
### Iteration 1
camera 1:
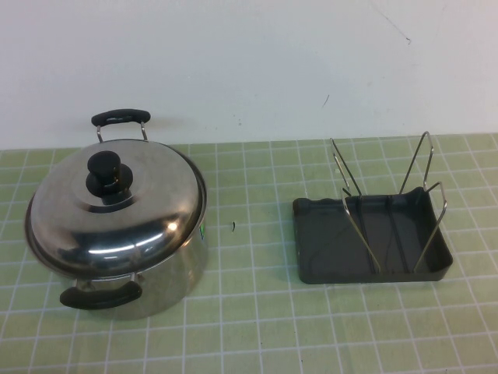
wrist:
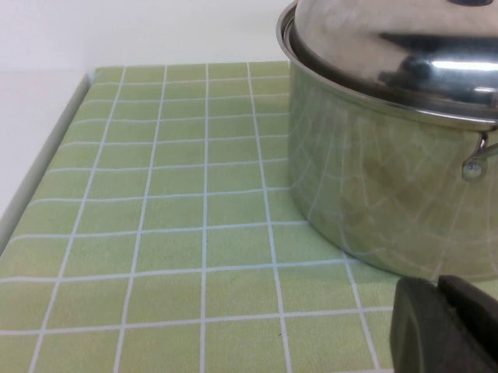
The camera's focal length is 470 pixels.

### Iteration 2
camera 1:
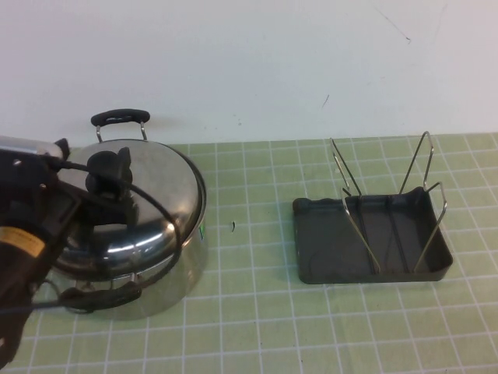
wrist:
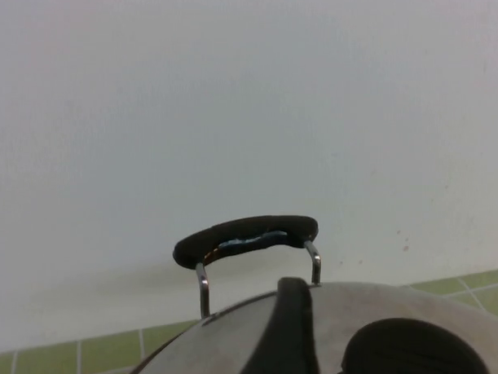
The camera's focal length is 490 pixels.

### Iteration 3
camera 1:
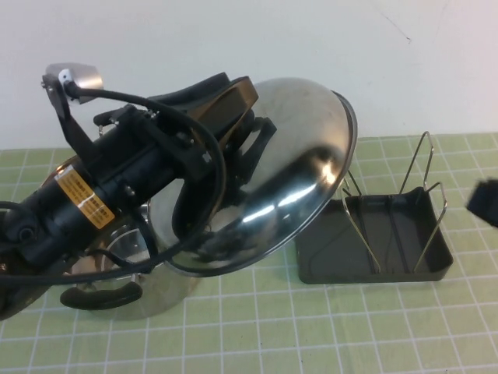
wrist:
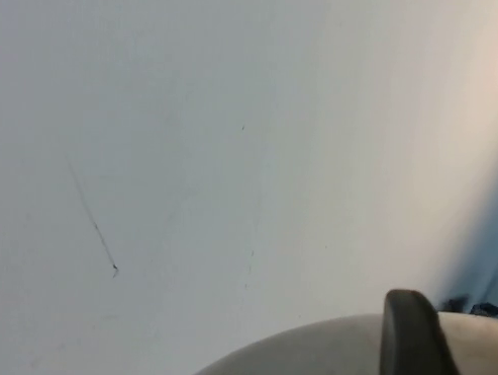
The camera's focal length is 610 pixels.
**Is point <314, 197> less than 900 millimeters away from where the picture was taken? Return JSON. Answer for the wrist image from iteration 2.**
{"estimate": true}

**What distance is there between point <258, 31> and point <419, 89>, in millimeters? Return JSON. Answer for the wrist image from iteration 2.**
{"estimate_mm": 130}

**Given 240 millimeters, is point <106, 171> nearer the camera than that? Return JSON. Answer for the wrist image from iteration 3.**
{"estimate": false}

